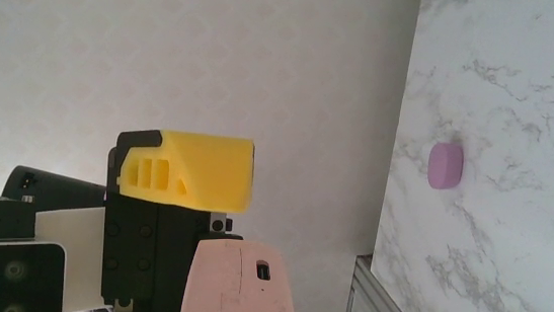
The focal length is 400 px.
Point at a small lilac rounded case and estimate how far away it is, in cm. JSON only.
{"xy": [444, 165], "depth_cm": 49.8}
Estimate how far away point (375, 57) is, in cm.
68.7
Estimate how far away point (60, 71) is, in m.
0.64
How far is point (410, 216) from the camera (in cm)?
62.2
